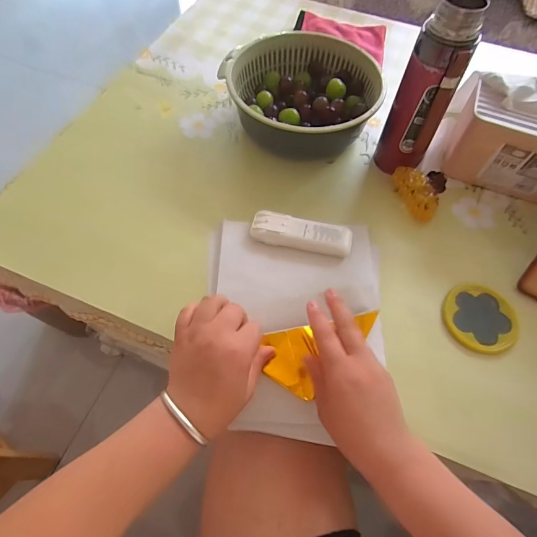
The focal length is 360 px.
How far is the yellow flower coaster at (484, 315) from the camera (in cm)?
42.8
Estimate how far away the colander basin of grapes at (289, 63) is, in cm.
56.8
